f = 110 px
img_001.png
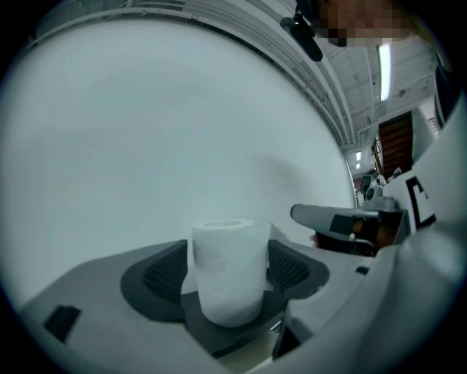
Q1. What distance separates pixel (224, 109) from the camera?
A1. The z-distance from the camera to pixel (224, 109) is 0.220 m.

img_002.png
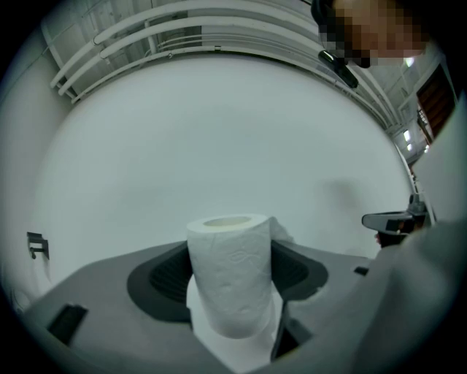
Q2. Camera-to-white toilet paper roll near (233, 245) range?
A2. Seen from the camera, the white toilet paper roll near (233, 245) lies at a depth of 0.058 m.

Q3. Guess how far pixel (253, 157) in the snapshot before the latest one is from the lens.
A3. Pixel (253, 157) in the snapshot before the latest one lies at roughly 0.231 m from the camera.

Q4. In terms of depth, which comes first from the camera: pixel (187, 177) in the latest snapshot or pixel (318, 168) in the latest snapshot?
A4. Of the two, pixel (187, 177) in the latest snapshot and pixel (318, 168) in the latest snapshot, the one nearest the camera is pixel (187, 177) in the latest snapshot.

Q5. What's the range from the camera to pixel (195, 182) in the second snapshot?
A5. Pixel (195, 182) in the second snapshot lies at roughly 0.228 m from the camera.

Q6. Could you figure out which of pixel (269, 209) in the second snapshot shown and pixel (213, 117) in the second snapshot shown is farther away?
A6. Of pixel (269, 209) in the second snapshot shown and pixel (213, 117) in the second snapshot shown, the camera is farther from pixel (213, 117) in the second snapshot shown.

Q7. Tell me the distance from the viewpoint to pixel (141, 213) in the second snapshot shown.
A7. From where the picture was taken, pixel (141, 213) in the second snapshot shown is about 0.194 m away.

